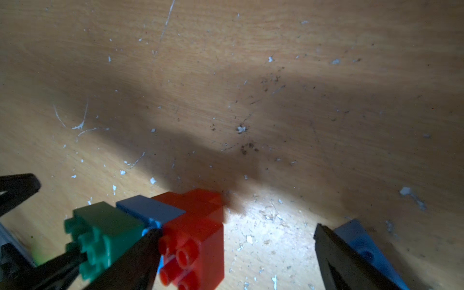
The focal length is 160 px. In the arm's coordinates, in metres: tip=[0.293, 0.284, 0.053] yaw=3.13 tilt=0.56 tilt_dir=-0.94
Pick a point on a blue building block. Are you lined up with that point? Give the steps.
Blue building block: at (351, 232)
Spot straight below the gripper: (253, 207)
Offset right in the image ≈ 0.067 m
Offset up in the image ≈ -0.002 m
Image right, in the arm's axes = (cos(yaw), sin(yaw)) = (cos(3.13), sin(3.13)) = (-1.000, 0.012)
Image up, in the arm's axes = (-sin(yaw), cos(yaw)) = (-0.012, -1.000)
Move = offset right · image right + offset up · image up = 0.067 · (-1.000, 0.012) + (-0.002) · (-0.012, -1.000) = (-0.067, 0.003) m
Target = tip + move = (0.293, 0.284) + (-0.067, 0.003) = (0.226, 0.287) m
Length of the move = √((-0.067)² + 0.003²) = 0.067 m
Lined up (within 0.02 m)? 0.067 ≥ 0.02, so no
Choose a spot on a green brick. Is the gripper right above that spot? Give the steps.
Green brick: at (104, 230)
Spot straight below the gripper: (253, 207)
Offset right in the image ≈ -0.071 m
Offset up in the image ≈ 0.003 m
Image right, in the arm's axes = (cos(yaw), sin(yaw)) = (cos(3.13), sin(3.13)) = (-1.000, 0.012)
Image up, in the arm's axes = (-sin(yaw), cos(yaw)) = (-0.012, -1.000)
Move = offset right · image right + offset up · image up = -0.071 · (-1.000, 0.012) + 0.003 · (-0.012, -1.000) = (0.071, -0.004) m
Target = tip + move = (0.293, 0.284) + (0.071, -0.004) = (0.364, 0.280) m
Length of the move = √(0.071² + (-0.004)²) = 0.071 m
Lined up (within 0.02 m)? 0.071 ≥ 0.02, so no
